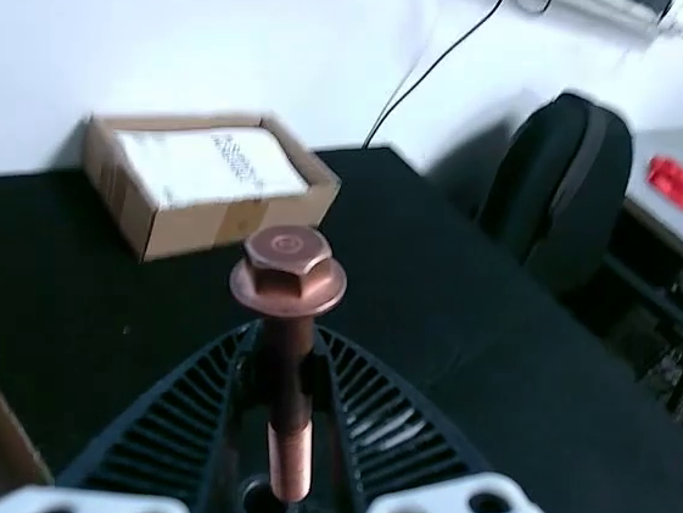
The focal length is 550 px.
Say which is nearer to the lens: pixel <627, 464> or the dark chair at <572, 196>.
Pixel <627, 464>.
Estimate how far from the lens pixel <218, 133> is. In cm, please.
About 49.6 cm.
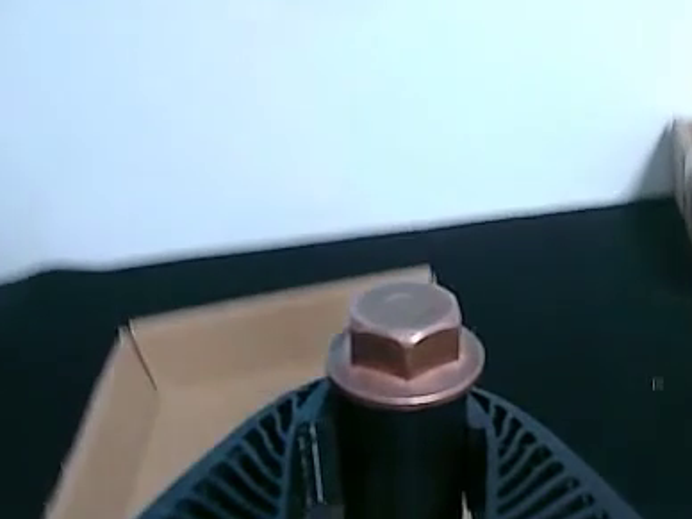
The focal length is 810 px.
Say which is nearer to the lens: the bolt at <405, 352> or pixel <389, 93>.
The bolt at <405, 352>.
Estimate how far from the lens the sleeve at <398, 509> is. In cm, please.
About 11.8 cm.
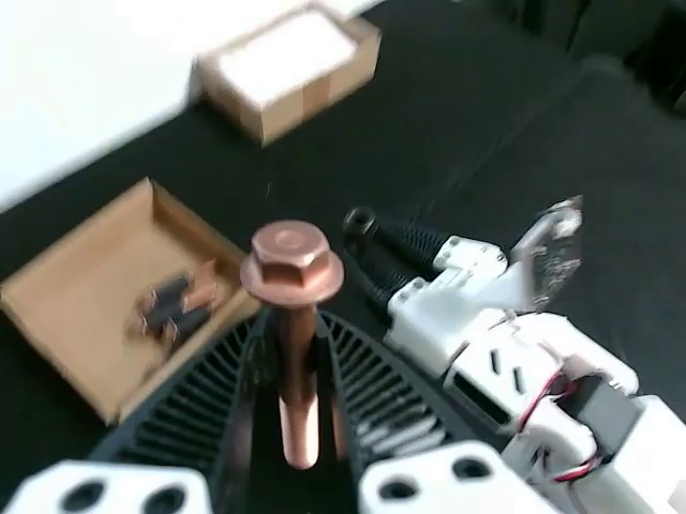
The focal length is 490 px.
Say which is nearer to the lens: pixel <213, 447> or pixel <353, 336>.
Pixel <213, 447>.
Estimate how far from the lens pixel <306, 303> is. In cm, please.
About 10.7 cm.
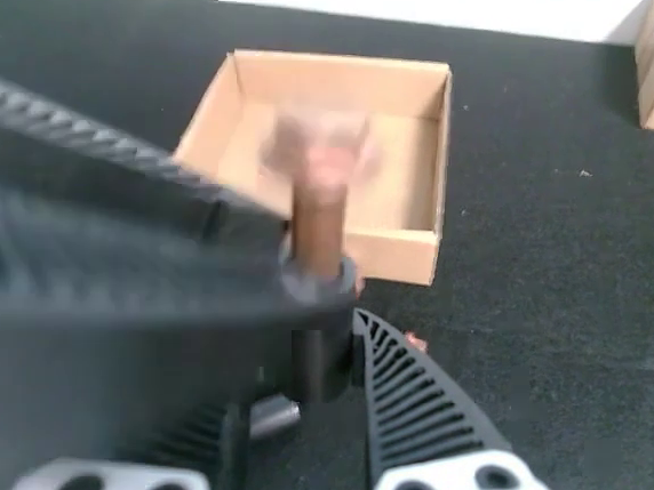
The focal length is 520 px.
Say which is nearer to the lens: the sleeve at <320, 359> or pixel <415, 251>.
The sleeve at <320, 359>.
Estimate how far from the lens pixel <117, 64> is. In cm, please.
About 45.4 cm.
